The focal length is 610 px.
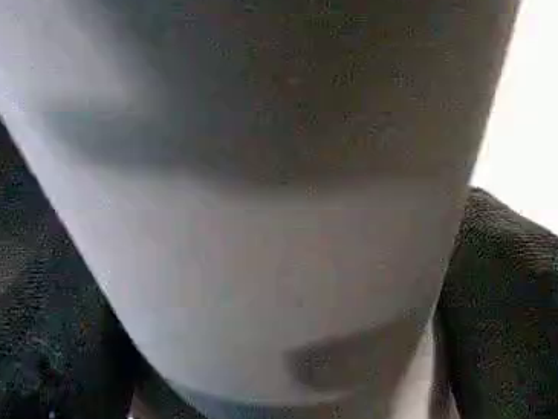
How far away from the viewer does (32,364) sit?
0.214 feet

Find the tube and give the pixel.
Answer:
(213, 98)

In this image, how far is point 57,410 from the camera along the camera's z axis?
68 mm

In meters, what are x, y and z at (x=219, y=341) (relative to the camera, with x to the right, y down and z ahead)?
(-0.007, 0.014, 0.067)

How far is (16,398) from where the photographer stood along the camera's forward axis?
2.45 inches

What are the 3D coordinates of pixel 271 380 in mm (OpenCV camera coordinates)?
(-1, 20, 72)

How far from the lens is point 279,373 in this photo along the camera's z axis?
0.071 m

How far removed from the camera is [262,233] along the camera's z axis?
5.4 cm

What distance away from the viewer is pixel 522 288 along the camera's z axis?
3.06 inches

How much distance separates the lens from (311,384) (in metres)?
0.074

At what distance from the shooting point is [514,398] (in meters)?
0.076
